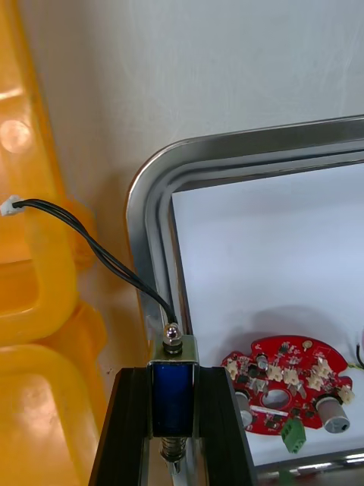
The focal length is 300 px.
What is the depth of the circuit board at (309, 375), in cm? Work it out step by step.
Real span ≈ 6.8 cm
Edge pixels: (249, 399), (346, 362)
Span in pixels = √((346 − 249)² + (399 − 362)²) = 104 px
Depth = focal length × real span ÷ span in pixels = 300 × 6.8 ÷ 104 = 19.6 cm
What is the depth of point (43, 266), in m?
0.117
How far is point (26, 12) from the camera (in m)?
0.156
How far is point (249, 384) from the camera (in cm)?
19.7
